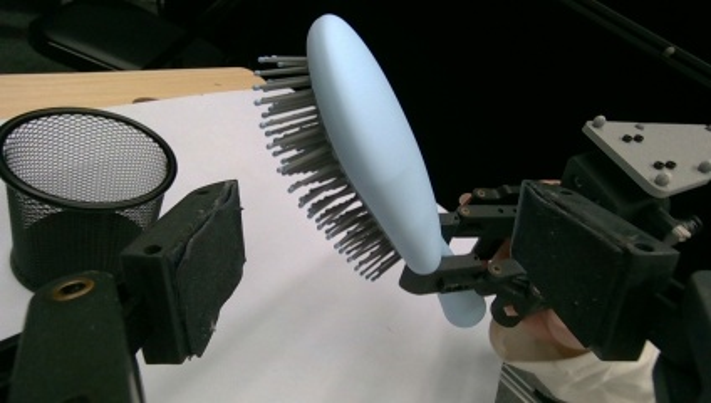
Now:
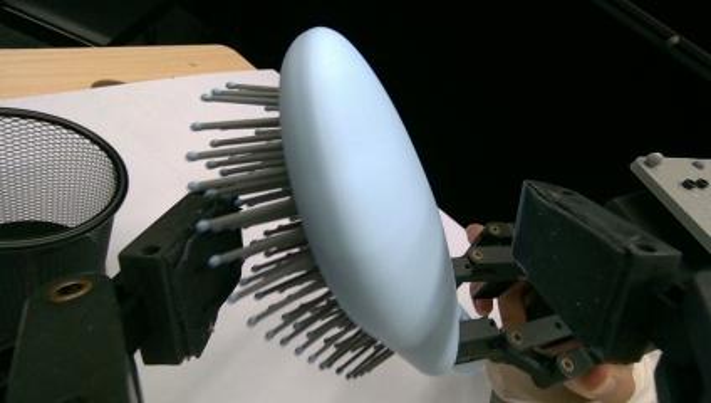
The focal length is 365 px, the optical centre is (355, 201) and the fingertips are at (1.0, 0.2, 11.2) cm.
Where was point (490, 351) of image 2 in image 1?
[474, 281]
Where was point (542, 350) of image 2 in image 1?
[518, 281]
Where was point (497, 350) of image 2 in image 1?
[480, 280]
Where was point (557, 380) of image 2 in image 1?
[532, 302]
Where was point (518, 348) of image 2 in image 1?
[498, 277]
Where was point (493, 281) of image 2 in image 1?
[482, 238]
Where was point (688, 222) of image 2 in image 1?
[631, 172]
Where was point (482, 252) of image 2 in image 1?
[469, 209]
